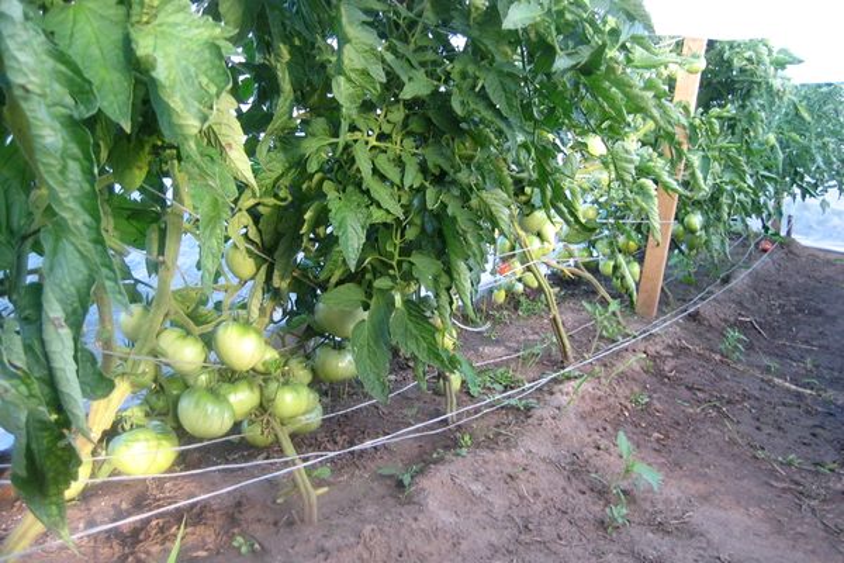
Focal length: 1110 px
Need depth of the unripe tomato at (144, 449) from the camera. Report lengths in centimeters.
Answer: about 140.6 cm
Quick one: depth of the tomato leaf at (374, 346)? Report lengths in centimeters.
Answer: about 151.8 cm
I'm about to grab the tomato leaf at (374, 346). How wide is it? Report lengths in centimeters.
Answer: about 5.0 cm
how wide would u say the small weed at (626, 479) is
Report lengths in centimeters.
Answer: about 9.4 cm
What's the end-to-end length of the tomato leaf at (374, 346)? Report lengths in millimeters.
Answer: about 142 mm
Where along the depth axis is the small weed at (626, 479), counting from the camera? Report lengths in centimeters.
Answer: about 179.4 cm
